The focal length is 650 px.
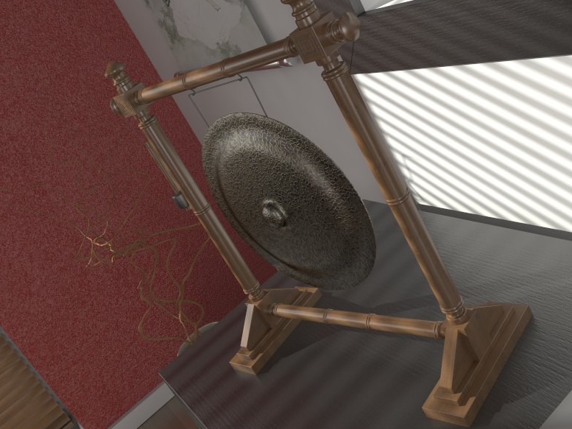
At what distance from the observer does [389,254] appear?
3.63 feet

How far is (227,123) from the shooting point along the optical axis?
808 millimetres

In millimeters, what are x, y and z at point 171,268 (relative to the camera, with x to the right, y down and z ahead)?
(-386, 184, 2227)

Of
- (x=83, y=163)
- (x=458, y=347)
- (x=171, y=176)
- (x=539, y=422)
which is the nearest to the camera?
(x=539, y=422)

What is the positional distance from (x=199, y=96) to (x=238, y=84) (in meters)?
0.32

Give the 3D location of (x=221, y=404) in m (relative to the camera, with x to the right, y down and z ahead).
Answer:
(-0.10, 0.29, 1.00)

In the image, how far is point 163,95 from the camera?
85 cm

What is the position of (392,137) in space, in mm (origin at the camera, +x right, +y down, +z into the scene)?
(199, -144, 1220)

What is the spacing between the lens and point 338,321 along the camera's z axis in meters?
0.93

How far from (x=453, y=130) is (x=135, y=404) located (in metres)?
1.60

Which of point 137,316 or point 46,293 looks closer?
point 46,293

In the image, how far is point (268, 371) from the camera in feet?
3.30

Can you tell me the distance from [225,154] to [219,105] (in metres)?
1.04

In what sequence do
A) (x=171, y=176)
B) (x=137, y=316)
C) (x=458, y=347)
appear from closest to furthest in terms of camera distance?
(x=458, y=347), (x=171, y=176), (x=137, y=316)

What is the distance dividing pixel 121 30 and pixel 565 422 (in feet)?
5.81

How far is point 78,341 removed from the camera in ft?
6.92

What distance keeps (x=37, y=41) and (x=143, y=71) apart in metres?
0.32

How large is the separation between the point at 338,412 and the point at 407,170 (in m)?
0.55

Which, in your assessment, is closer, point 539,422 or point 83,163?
point 539,422

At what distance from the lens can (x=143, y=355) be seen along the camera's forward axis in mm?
2219

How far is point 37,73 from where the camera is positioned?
6.38 ft

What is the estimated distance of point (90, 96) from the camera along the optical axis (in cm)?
202

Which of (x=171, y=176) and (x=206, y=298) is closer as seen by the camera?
(x=171, y=176)
